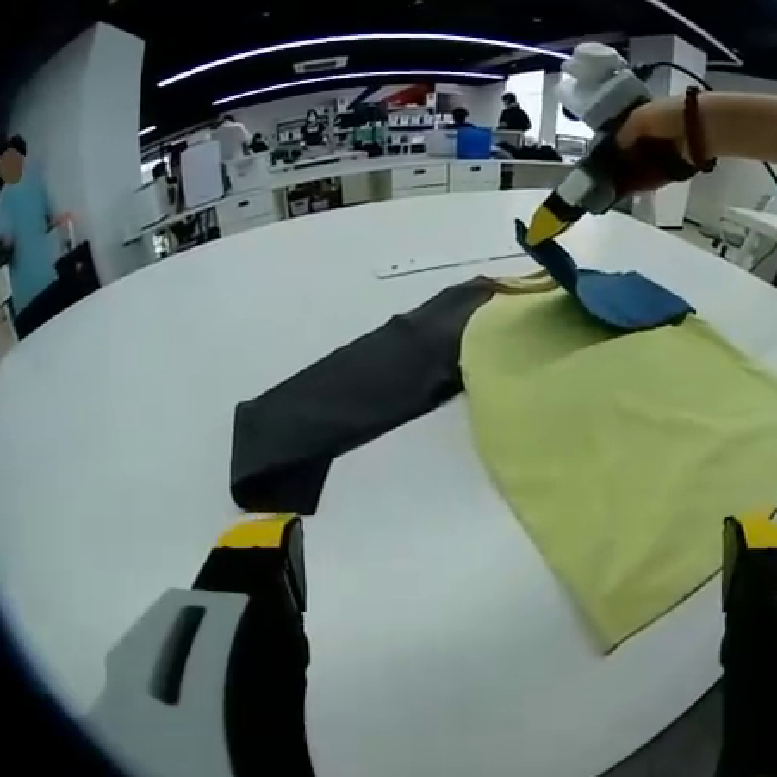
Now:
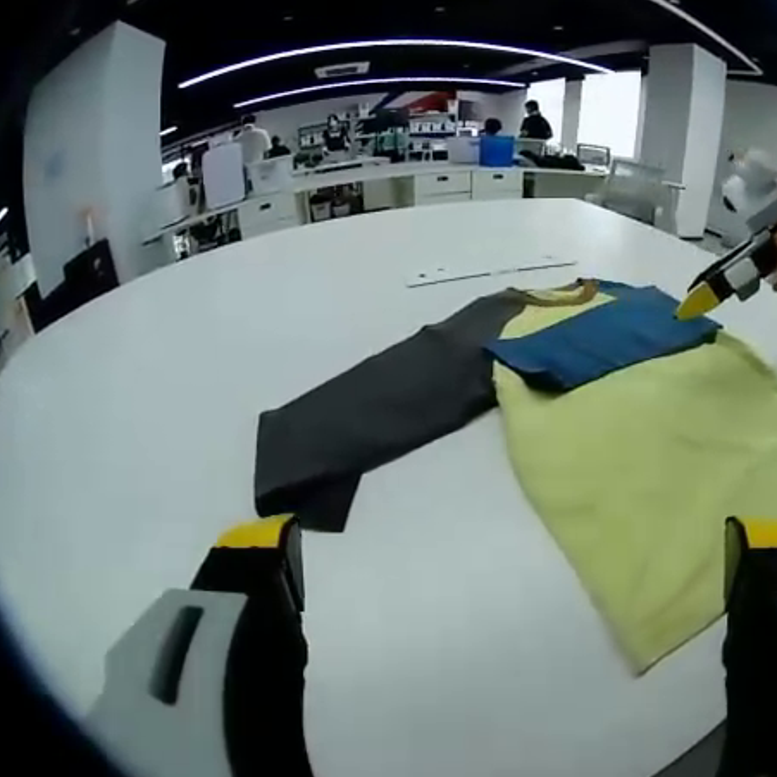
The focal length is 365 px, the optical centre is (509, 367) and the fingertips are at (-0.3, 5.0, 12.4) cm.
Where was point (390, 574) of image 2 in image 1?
[359, 555]
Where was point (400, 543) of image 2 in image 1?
[369, 525]
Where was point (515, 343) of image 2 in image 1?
[483, 329]
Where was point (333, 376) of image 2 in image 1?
[306, 366]
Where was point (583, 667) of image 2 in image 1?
[552, 649]
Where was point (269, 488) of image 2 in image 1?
[243, 475]
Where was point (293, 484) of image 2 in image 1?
[267, 471]
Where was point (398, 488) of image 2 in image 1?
[367, 472]
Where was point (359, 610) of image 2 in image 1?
[330, 592]
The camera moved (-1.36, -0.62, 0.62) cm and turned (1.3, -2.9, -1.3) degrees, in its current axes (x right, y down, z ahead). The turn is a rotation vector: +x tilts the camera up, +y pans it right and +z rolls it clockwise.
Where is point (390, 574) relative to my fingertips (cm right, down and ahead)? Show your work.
In image 1: (359, 555)
Lens distortion: too large to triangulate
Depth ~ 17.6 cm
Right of the camera ~ -6.8 cm
Down from the camera ~ 11.8 cm
From the fingertips = (right, down, depth) - fingertips = (-6.8, 11.8, 17.6) - (-0.3, 5.0, 12.4) = (-6.5, 6.8, 5.2) cm
Would the fingertips close on that exact spot? no
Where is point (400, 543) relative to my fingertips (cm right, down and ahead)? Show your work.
In image 1: (369, 525)
Lens distortion: too large to triangulate
Depth ~ 19.3 cm
Right of the camera ~ -6.5 cm
Down from the camera ~ 10.5 cm
From the fingertips = (right, down, depth) - fingertips = (-6.5, 10.5, 19.3) - (-0.3, 5.0, 12.4) = (-6.2, 5.5, 6.9) cm
Would the fingertips close on that exact spot? no
